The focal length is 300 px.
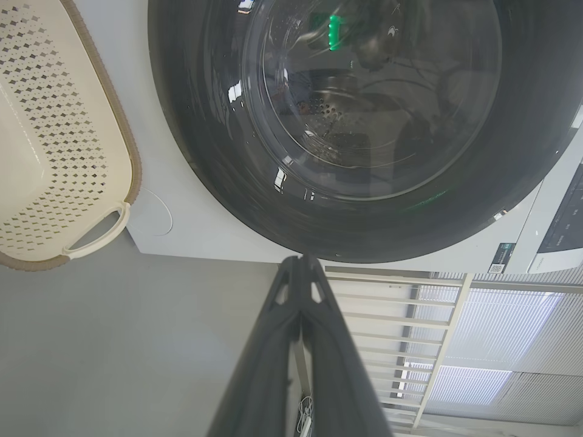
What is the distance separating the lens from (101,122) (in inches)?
15.38

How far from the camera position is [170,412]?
2.460 feet

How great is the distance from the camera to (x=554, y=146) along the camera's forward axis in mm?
290

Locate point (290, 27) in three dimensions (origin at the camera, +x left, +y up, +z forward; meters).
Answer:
(0.001, 0.222, 0.336)

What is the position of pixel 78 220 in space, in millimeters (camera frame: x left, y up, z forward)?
(269, -3, 384)

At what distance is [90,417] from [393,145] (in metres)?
0.659

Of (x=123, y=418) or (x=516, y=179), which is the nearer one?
(x=516, y=179)

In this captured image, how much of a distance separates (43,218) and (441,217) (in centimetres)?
51.0

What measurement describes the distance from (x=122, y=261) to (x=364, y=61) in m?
0.555

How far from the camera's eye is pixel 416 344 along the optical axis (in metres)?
1.489

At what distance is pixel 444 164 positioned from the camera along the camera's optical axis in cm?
36.1

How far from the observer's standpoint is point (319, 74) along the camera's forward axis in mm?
358

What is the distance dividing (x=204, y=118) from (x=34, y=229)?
9.72 inches

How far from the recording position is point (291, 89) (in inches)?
14.63

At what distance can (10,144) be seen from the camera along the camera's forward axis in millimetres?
385

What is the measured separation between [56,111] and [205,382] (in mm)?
840

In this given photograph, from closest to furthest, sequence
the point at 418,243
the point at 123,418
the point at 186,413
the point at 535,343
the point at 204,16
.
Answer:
the point at 204,16 < the point at 418,243 < the point at 123,418 < the point at 186,413 < the point at 535,343

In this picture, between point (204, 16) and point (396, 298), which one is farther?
point (396, 298)

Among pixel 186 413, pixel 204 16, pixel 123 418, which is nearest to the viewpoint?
pixel 204 16

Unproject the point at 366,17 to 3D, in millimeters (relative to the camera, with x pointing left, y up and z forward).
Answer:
(-84, 226, 318)

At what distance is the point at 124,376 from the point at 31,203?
0.384 metres

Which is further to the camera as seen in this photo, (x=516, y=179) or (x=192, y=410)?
(x=192, y=410)

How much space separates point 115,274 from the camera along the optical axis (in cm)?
57.3
